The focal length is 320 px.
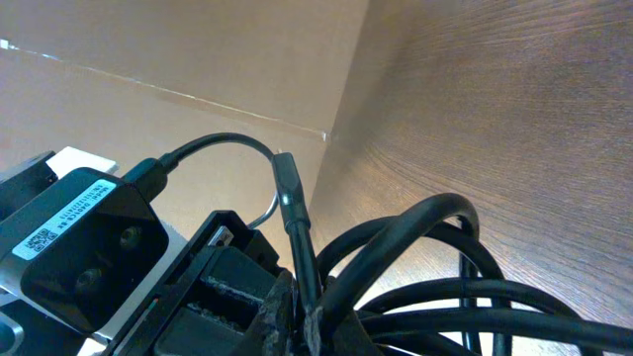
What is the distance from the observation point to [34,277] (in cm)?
8.9

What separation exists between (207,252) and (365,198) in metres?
0.412

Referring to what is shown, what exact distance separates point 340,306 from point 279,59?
2.553ft

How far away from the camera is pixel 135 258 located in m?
0.123

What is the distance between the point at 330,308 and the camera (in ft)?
0.232

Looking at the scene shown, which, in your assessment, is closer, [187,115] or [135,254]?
[135,254]

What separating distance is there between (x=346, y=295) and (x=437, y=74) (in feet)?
1.332

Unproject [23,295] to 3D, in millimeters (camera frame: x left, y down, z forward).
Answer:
(80, 33, 88)

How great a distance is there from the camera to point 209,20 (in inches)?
28.57

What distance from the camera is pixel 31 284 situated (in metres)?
0.089

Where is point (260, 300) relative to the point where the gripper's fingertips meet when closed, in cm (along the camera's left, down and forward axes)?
(2.2, 1.6, 3.6)

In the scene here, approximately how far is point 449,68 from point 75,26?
0.750 metres

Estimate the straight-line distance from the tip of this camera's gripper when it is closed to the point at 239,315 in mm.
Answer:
59

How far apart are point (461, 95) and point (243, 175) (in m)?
0.590

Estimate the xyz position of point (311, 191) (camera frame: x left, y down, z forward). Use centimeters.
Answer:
(0.8, 4.0, 87.2)

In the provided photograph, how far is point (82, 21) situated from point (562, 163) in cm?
86.4

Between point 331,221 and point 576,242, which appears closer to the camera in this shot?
point 576,242

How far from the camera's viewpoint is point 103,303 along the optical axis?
0.370ft

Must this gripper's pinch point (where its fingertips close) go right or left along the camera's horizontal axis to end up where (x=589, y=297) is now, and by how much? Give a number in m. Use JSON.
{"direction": "right", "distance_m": 0.165}

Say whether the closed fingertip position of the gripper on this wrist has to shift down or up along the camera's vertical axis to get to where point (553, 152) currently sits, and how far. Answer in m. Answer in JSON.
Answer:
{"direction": "up", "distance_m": 0.052}

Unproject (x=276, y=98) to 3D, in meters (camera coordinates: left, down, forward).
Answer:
(0.093, -0.194, 0.797)

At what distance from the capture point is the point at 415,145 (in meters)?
0.422

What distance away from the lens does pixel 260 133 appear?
2.657ft

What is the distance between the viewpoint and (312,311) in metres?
0.071

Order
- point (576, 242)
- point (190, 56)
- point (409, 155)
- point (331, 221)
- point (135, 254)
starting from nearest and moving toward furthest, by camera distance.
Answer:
1. point (135, 254)
2. point (576, 242)
3. point (409, 155)
4. point (331, 221)
5. point (190, 56)

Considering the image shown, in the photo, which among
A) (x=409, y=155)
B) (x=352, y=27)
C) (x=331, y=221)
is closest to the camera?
(x=409, y=155)

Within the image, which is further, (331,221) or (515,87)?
(331,221)
